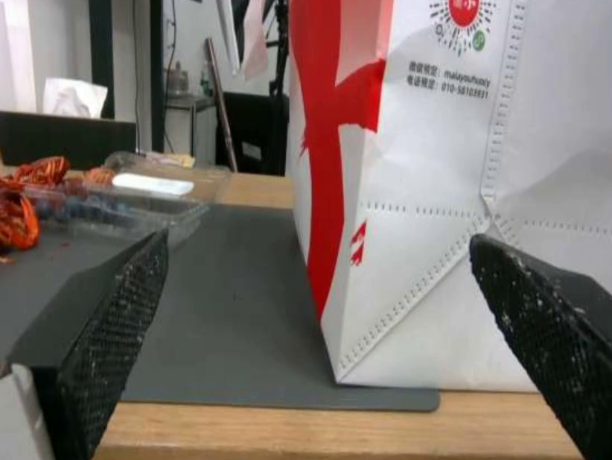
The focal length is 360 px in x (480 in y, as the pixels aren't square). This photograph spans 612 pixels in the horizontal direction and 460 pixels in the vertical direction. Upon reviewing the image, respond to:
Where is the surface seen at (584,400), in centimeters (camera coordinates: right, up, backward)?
(5.8, -2.7, -7.8)

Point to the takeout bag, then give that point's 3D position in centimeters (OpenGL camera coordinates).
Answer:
(464, 180), at (9.8, 2.3, -22.7)

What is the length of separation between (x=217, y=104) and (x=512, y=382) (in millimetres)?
2497

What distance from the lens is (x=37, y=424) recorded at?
0.06 m

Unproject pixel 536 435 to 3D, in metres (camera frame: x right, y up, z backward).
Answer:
(0.139, -0.093, -0.224)

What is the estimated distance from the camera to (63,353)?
0.221 feet

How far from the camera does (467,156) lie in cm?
22.4

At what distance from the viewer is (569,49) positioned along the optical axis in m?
0.22

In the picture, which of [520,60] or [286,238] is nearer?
[520,60]

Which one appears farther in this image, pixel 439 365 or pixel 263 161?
pixel 263 161

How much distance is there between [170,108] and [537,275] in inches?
70.48

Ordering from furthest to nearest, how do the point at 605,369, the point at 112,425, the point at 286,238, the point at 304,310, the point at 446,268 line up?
the point at 286,238 → the point at 304,310 → the point at 446,268 → the point at 112,425 → the point at 605,369

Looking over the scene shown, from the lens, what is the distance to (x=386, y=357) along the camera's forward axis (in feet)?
0.79

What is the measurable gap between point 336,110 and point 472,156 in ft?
0.29

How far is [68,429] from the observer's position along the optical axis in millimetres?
68

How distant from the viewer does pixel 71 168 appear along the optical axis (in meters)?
0.69

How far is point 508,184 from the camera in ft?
0.76

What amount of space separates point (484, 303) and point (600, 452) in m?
0.18
